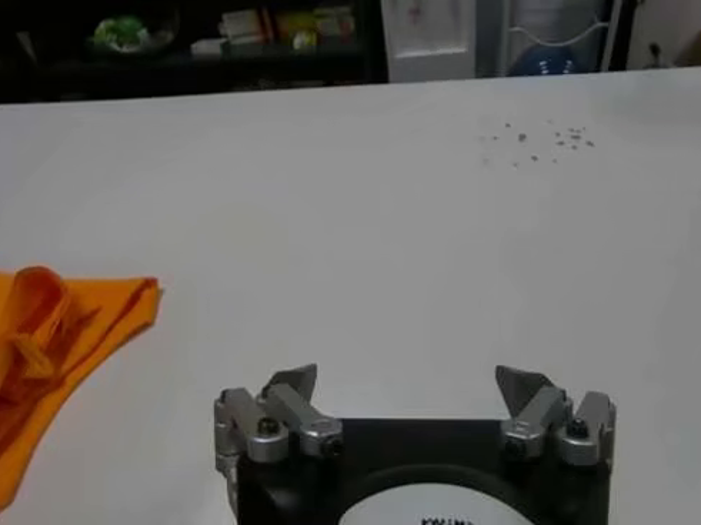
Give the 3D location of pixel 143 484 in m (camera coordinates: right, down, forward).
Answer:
(-0.129, 0.139, 0.300)

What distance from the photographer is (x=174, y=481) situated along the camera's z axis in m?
0.30

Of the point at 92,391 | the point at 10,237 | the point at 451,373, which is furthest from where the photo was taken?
the point at 10,237

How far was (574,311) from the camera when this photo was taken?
330 millimetres

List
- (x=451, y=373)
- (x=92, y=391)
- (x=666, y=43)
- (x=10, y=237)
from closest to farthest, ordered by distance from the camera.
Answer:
(x=451, y=373) → (x=92, y=391) → (x=10, y=237) → (x=666, y=43)

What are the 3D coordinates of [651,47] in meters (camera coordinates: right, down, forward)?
(1.065, -0.759, 1.566)

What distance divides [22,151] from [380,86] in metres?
0.51

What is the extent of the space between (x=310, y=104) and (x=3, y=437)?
490 millimetres

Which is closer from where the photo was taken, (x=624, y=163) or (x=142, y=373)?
(x=142, y=373)

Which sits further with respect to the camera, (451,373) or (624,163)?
(624,163)

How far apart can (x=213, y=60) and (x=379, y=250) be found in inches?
66.41

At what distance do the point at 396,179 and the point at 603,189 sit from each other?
0.657 ft

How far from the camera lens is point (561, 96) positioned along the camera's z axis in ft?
1.80

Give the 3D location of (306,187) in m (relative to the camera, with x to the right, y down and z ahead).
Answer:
(-0.046, -0.080, 0.502)

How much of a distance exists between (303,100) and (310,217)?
0.26 metres

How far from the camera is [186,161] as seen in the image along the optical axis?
58.7 centimetres

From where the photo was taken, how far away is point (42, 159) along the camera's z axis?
658 mm

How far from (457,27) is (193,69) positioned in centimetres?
101.8

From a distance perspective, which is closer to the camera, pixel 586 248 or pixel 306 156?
pixel 586 248

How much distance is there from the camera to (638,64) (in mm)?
1724

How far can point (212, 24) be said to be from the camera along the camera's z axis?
1.97 m

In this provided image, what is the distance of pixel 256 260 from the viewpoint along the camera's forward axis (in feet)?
1.42

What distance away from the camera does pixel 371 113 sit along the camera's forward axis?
1.960ft
